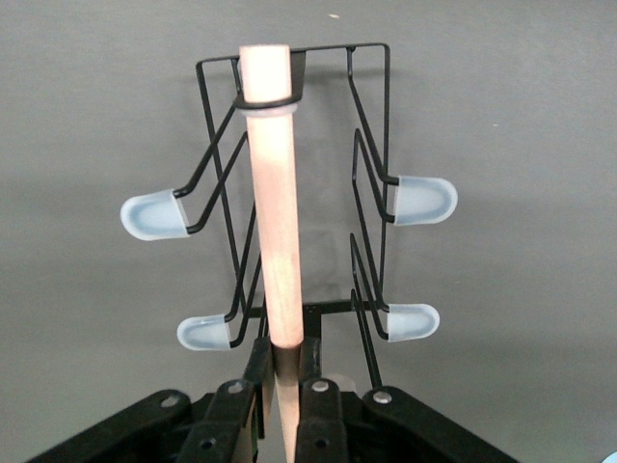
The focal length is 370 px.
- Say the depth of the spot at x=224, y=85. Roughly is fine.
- 31cm.
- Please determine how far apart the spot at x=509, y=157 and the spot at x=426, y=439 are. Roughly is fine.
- 31cm.
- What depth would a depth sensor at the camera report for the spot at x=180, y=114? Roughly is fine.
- 32cm.
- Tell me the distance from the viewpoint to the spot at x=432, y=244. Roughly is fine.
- 36cm.
